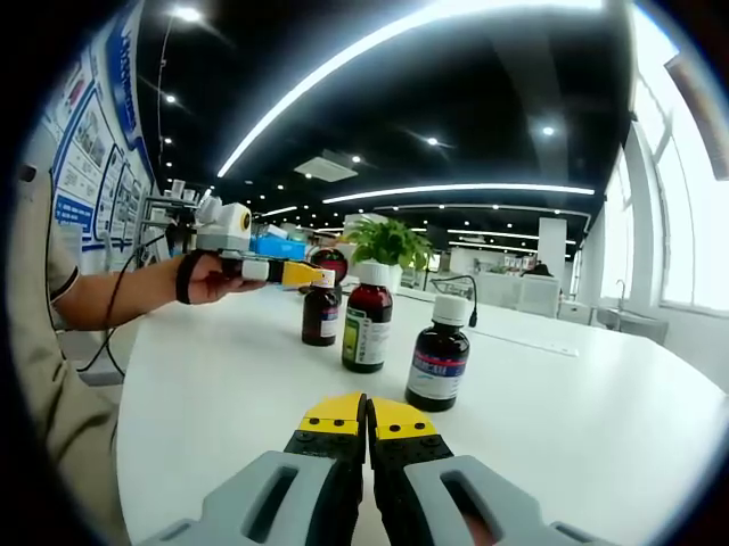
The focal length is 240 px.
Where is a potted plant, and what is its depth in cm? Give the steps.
Position in the image: (388, 243)
Opposite edges: (356, 224), (410, 267)
Span in the image = sqrt((410 - 356)**2 + (267 - 224)**2) = 69 px
Real span ~ 29.5 cm
Distance from the camera = focal length * real span / span in the image = 240 * 29.5 / 69 = 102.6 cm
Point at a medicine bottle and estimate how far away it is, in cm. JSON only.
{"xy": [441, 346], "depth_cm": 18.1}
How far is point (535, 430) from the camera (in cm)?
14.1
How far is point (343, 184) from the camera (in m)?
4.815
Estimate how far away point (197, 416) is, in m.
0.117
